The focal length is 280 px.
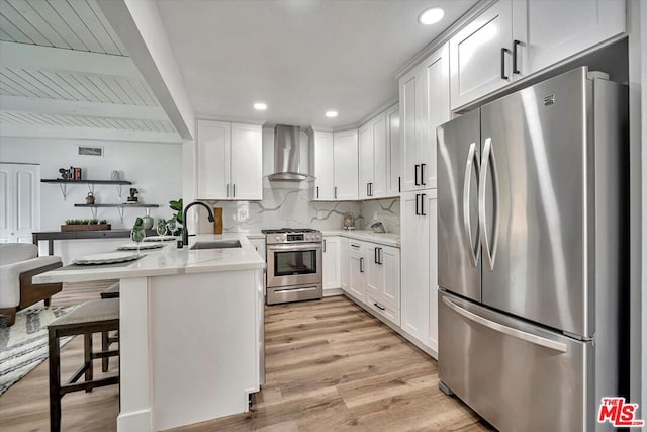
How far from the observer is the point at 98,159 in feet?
17.0

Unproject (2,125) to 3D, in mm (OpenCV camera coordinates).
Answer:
(-5482, -1537, 4758)

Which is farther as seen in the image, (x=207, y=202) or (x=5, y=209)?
(x=5, y=209)

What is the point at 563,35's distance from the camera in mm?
1264

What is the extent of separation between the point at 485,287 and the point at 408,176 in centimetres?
117

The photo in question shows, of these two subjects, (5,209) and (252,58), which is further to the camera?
(5,209)

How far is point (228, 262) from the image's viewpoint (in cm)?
163

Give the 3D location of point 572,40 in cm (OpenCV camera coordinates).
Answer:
(110, -77, 123)

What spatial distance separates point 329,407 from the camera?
1.69 m

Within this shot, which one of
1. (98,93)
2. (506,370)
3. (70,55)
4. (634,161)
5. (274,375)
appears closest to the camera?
(634,161)

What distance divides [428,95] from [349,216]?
2602 millimetres

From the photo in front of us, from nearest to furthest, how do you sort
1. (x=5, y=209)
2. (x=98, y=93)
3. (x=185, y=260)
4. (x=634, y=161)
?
(x=634, y=161), (x=185, y=260), (x=98, y=93), (x=5, y=209)

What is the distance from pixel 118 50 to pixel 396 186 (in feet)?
9.97

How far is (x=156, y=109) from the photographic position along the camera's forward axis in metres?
4.02

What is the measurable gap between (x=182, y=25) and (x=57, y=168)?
498 cm

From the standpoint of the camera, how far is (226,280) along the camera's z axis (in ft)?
5.32

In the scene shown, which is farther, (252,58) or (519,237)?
(252,58)

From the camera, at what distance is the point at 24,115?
169 inches

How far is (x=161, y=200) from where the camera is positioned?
545 cm

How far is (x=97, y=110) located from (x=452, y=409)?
5.17 m

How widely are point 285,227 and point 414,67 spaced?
287 centimetres

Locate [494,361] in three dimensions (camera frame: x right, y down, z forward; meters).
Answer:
(0.86, 0.73, 1.40)

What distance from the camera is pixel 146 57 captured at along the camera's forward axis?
1.57 m
